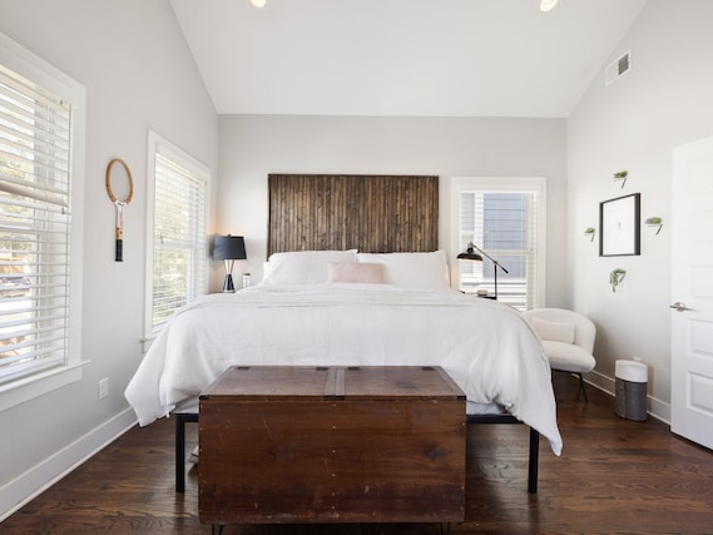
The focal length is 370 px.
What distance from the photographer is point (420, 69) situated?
3603 millimetres

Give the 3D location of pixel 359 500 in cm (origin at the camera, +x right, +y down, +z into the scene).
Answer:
(1, 89, 140)

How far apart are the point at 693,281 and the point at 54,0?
4.09 meters

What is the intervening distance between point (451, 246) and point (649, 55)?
89.7 inches

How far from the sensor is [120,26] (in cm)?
245

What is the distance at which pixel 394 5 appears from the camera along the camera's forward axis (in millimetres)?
3077

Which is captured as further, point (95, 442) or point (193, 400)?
point (95, 442)

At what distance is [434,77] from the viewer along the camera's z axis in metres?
3.67

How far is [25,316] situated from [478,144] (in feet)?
13.6

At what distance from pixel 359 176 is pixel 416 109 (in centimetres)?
95

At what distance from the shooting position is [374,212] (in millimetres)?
4114

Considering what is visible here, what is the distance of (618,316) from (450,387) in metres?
2.62

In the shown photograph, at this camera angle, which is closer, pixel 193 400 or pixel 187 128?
pixel 193 400

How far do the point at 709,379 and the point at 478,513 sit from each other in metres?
1.82

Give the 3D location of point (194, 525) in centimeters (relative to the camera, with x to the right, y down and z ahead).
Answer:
(-69, 111, 157)

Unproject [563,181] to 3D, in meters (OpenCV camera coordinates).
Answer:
(2.32, -0.97, 4.13)

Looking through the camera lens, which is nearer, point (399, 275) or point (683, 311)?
point (683, 311)

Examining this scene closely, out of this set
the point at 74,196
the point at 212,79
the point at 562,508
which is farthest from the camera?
the point at 212,79

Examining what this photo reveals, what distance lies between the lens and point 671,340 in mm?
2707

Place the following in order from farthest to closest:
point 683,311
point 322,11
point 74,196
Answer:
point 322,11 > point 683,311 > point 74,196

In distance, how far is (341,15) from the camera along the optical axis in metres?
3.16

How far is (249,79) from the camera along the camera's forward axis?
3.73 metres

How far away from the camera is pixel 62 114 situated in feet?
6.54
